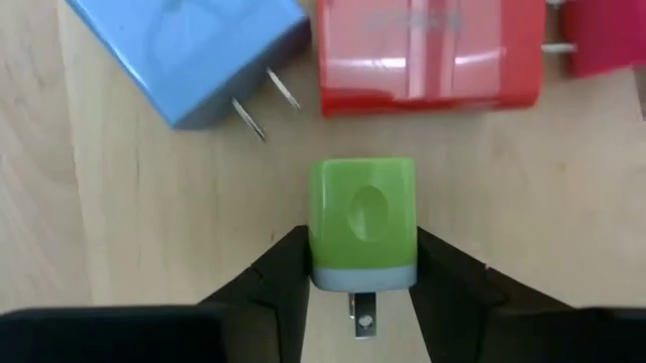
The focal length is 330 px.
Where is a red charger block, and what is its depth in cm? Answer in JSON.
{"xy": [418, 54], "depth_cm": 7.9}
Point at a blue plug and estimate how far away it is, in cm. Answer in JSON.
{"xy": [198, 49], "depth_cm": 8.1}
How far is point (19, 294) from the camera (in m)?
0.12
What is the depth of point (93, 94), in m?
0.11
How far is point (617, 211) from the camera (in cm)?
11.2
